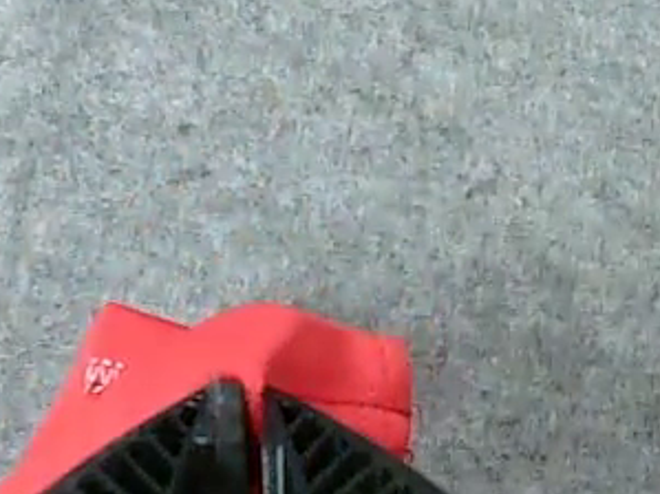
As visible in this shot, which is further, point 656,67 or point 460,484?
point 656,67

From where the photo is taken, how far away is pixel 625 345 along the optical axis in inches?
10.74

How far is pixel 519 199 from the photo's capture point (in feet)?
0.922

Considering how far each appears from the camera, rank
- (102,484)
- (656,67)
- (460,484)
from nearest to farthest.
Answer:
(102,484) < (460,484) < (656,67)

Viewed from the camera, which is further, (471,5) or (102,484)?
(471,5)

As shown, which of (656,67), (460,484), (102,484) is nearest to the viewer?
(102,484)

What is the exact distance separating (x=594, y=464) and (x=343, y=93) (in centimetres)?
12.1

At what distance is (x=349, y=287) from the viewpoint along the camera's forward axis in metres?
0.269

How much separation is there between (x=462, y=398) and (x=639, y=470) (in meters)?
0.049

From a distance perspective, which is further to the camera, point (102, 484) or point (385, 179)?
point (385, 179)

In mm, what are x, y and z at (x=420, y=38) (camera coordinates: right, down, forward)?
(26, -60, 291)

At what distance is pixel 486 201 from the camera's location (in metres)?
0.280

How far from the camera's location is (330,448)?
0.401 ft

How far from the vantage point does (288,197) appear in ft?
0.900

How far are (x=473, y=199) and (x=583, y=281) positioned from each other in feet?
0.122

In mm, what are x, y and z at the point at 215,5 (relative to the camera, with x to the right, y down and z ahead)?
(-33, -69, 287)

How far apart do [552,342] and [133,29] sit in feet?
0.476

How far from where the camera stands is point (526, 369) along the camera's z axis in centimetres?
26.8

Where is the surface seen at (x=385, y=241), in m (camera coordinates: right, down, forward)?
(0.015, -0.002, 0.274)

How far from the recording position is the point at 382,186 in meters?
0.278

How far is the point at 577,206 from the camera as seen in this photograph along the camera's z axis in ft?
0.926

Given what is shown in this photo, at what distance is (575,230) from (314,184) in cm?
7.3

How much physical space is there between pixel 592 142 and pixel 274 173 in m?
0.091
